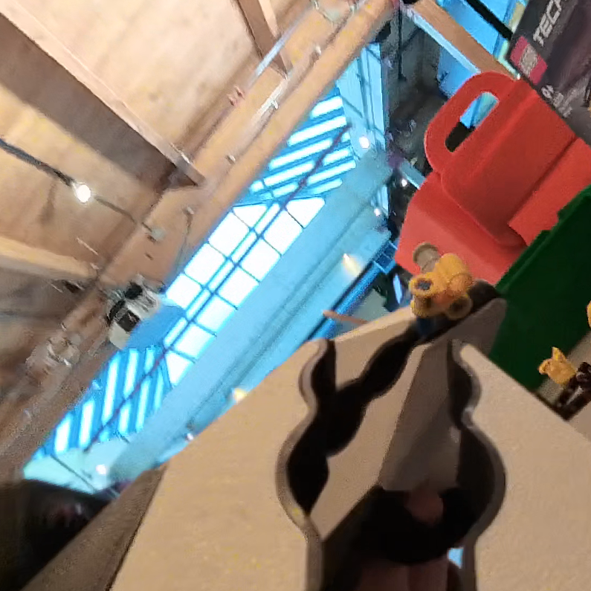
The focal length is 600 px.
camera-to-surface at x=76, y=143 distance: 4.71 m
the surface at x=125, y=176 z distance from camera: 5.40 m
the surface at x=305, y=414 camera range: 0.11 m
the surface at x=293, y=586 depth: 0.07 m
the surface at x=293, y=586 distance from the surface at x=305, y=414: 0.04 m
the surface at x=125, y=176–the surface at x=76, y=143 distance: 0.71 m
